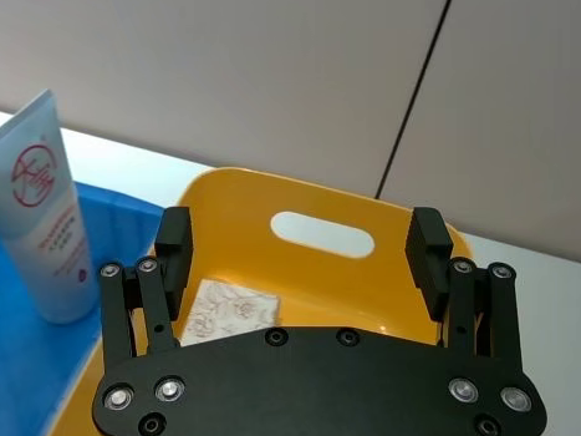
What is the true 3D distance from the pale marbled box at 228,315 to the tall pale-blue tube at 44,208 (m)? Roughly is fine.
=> 0.15
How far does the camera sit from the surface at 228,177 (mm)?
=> 353
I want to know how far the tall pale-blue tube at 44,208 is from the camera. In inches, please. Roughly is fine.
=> 12
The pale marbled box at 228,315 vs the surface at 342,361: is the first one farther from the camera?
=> Yes
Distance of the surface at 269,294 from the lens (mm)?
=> 395
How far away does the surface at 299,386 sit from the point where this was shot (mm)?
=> 111
